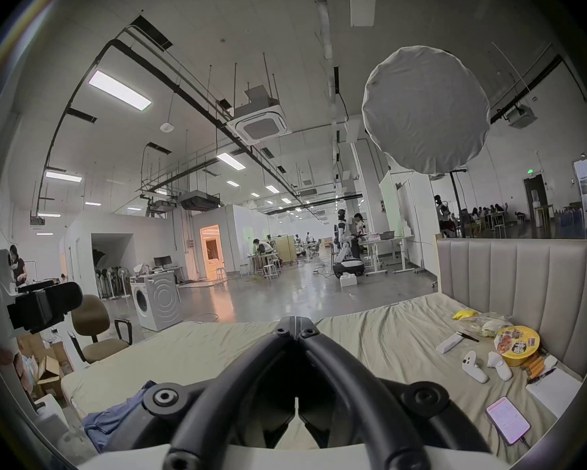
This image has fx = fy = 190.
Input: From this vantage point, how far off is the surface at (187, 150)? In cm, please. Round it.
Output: 598
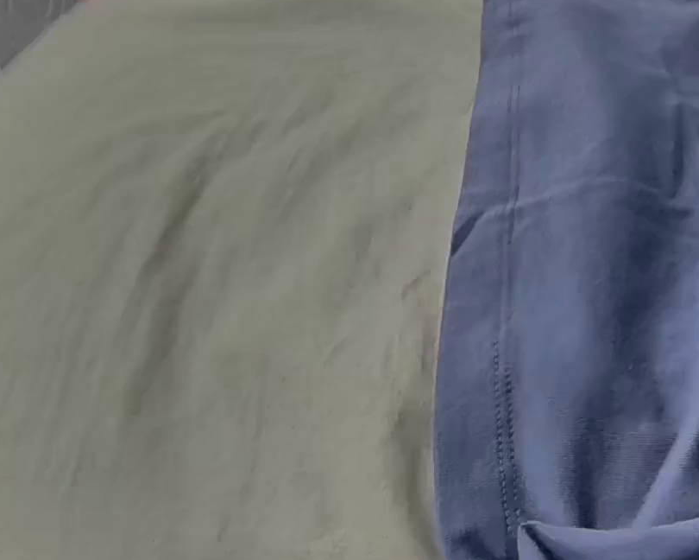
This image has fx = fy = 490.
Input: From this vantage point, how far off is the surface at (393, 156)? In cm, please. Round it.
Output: 19
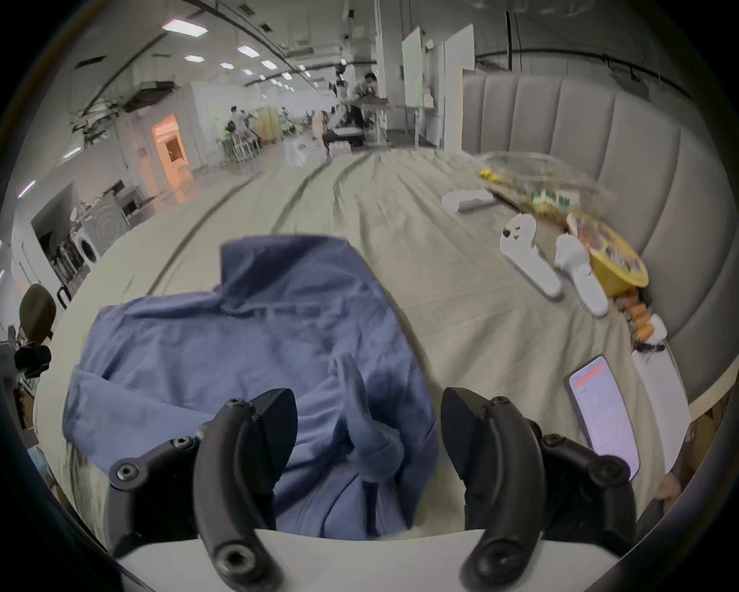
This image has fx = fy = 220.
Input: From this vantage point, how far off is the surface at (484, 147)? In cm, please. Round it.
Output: 57
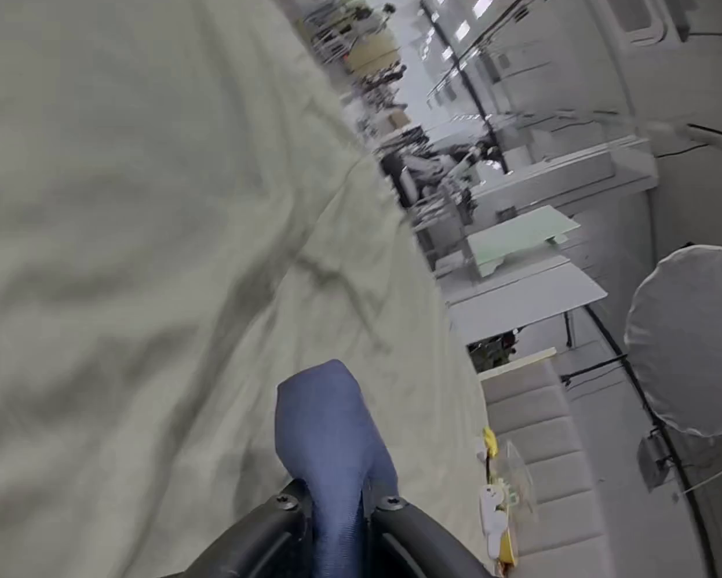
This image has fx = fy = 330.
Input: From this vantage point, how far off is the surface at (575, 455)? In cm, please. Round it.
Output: 87
